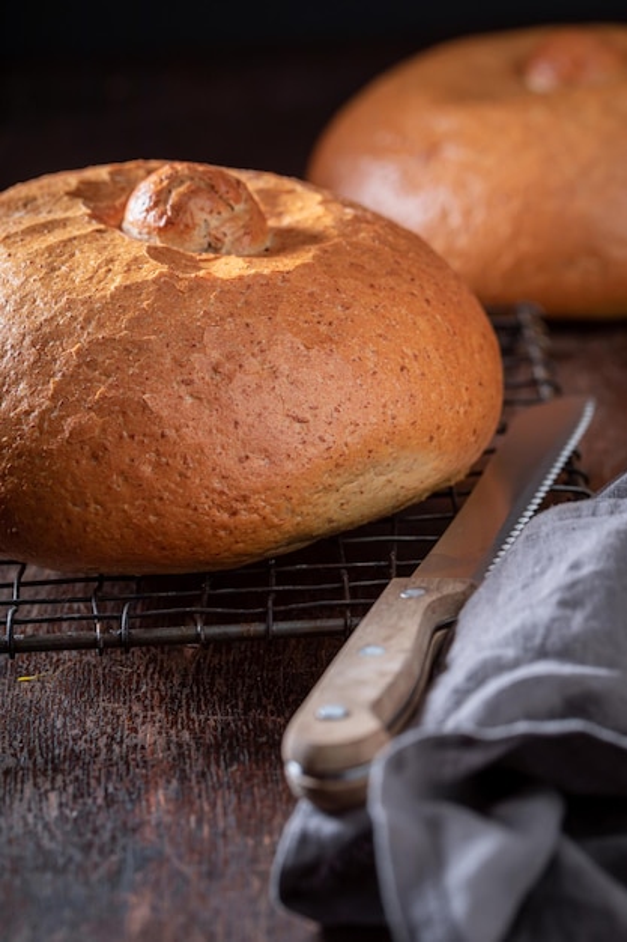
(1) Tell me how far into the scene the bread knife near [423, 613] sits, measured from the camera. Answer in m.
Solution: Roughly 0.905 m from the viewpoint.
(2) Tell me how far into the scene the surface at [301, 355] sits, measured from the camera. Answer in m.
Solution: Roughly 1.005 m from the viewpoint.
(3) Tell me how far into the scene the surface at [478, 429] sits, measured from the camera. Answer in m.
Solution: Roughly 1.093 m from the viewpoint.
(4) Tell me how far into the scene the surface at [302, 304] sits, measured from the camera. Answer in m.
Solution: Roughly 1.021 m from the viewpoint.
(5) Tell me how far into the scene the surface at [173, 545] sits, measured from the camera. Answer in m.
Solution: Roughly 0.998 m from the viewpoint.
